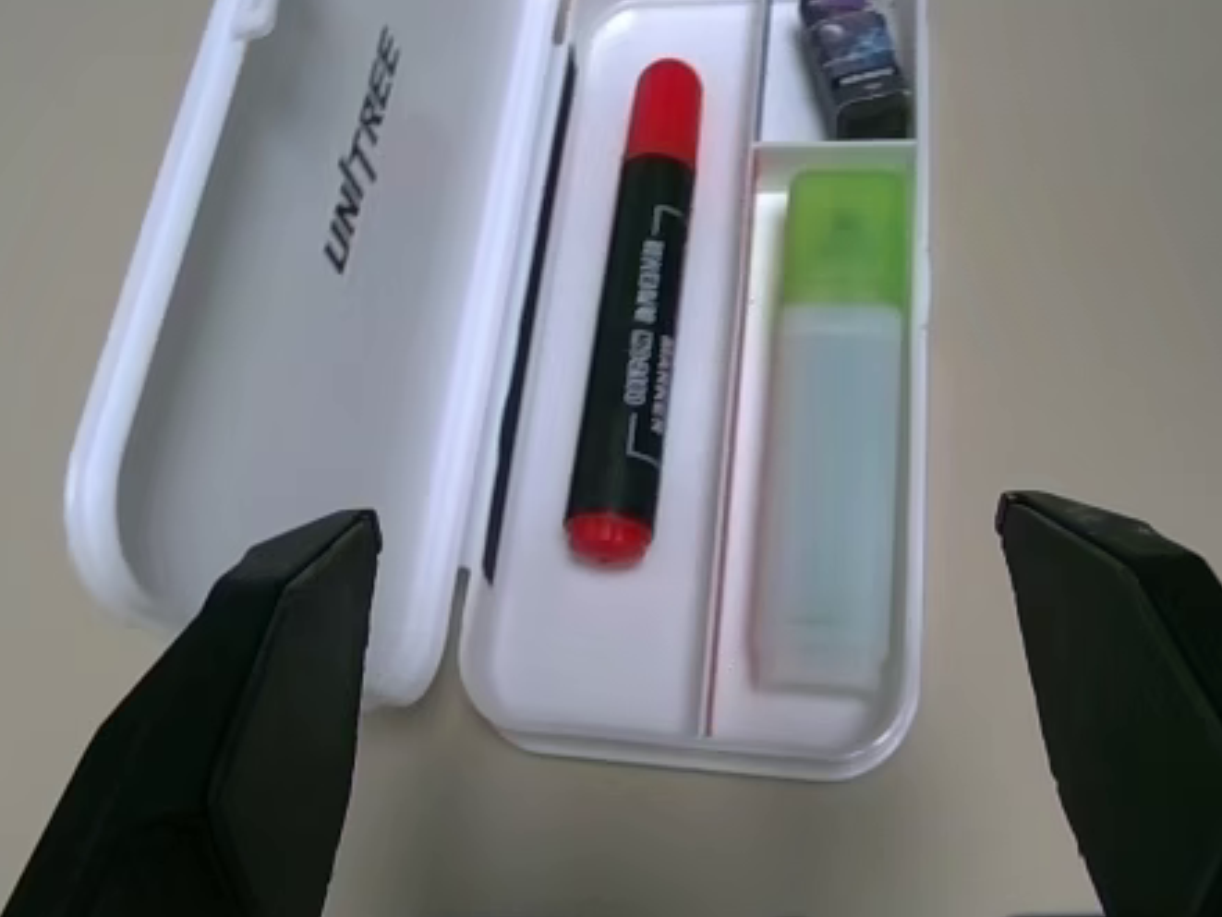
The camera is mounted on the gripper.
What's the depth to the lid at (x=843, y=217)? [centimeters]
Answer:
23.5 centimeters.
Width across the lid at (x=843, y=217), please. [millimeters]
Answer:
26 millimeters.
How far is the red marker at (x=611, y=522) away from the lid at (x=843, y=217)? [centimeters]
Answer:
8.4 centimeters.
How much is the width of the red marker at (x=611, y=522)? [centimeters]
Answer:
1.7 centimeters.
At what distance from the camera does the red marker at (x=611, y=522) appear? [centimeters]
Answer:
21.9 centimeters.
